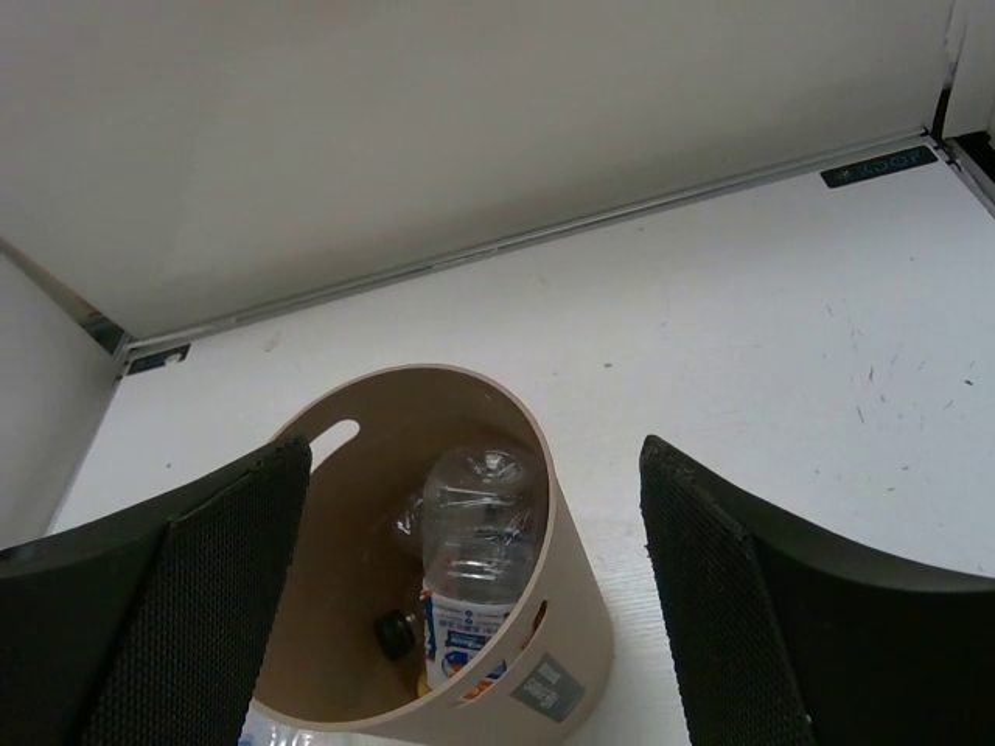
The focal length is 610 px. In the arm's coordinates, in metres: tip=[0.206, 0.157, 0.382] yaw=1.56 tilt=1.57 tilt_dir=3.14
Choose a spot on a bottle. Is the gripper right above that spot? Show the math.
Bottle: pixel (482, 498)
Where the gripper would land: (666, 723)
Gap right in the picture ≈ -0.058 m
Gap up in the picture ≈ 0.076 m
Picture right, in the arm's axes = (cos(yaw), sin(yaw)) = (cos(1.56), sin(1.56)) = (0.011, 1.000)
Picture up, in the arm's axes = (-sin(yaw), cos(yaw)) = (-1.000, 0.011)
Move = gap right * picture right + gap up * picture up = -0.058 * (0.011, 1.000) + 0.076 * (-1.000, 0.011) = (-0.077, -0.057) m
New position = tip + move = (0.206, 0.157) + (-0.077, -0.057) = (0.129, 0.100) m
Length of the move = sqrt((-0.077)^2 + (-0.057)^2) = 0.096 m
Lined up (within 0.02 m)? 0.096 >= 0.02, so no
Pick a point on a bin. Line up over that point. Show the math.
Bin: pixel (327, 676)
Where the gripper would land: (666, 723)
Gap right in the picture ≈ -0.174 m
Gap up in the picture ≈ 0.006 m
Picture right, in the arm's axes = (cos(yaw), sin(yaw)) = (cos(1.56), sin(1.56)) = (0.011, 1.000)
Picture up, in the arm's axes = (-sin(yaw), cos(yaw)) = (-1.000, 0.011)
Move = gap right * picture right + gap up * picture up = -0.174 * (0.011, 1.000) + 0.006 * (-1.000, 0.011) = (-0.008, -0.174) m
New position = tip + move = (0.206, 0.157) + (-0.008, -0.174) = (0.198, -0.017) m
Length of the move = sqrt((-0.008)^2 + (-0.174)^2) = 0.174 m
Lined up before moving (within 0.02 m)? 0.174 >= 0.02, so no
